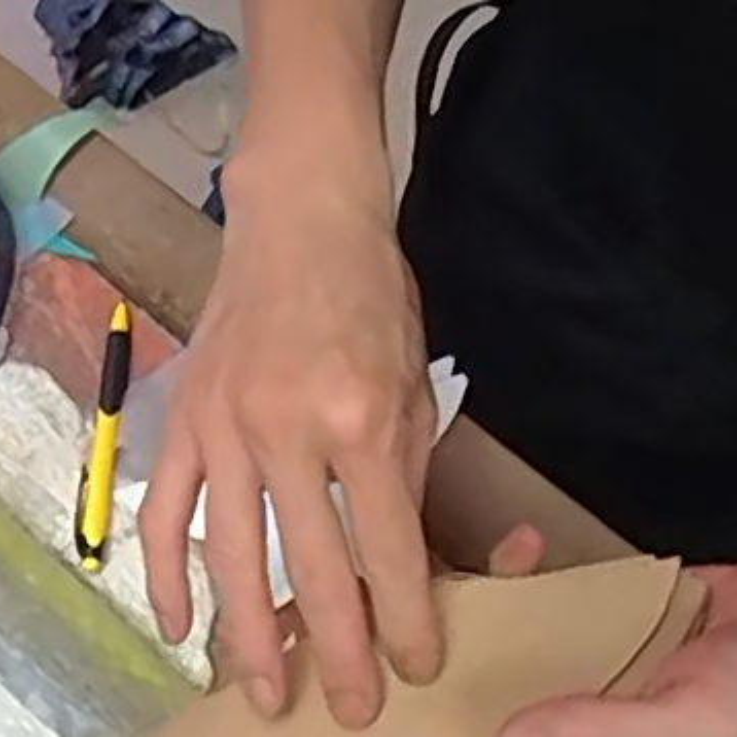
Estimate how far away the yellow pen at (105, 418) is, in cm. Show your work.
Opposite edges: (122, 298), (86, 572)
Physical size across the view ≈ 12.8 cm
Size in pixels = √((122 − 86)² + (572 − 298)²) = 276 px
Focal length ≈ 1170 px
Depth = focal length × physical size ÷ size in pixels = 1170 × 12.8 ÷ 276 = 54.3 cm
